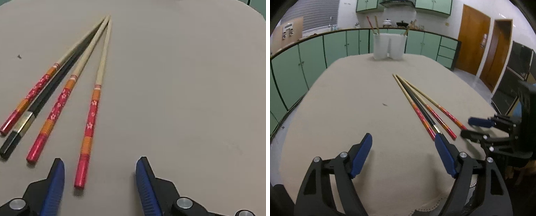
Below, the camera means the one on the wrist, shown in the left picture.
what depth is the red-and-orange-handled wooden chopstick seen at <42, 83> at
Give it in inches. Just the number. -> 7.0
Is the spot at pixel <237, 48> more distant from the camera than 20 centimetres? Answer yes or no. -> Yes
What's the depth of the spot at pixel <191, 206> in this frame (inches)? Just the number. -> 3.1
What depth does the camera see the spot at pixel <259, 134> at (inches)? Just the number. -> 6.2
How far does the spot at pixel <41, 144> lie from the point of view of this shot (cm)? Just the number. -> 13.3
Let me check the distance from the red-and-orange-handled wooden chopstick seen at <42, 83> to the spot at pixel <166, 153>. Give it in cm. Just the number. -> 12.0
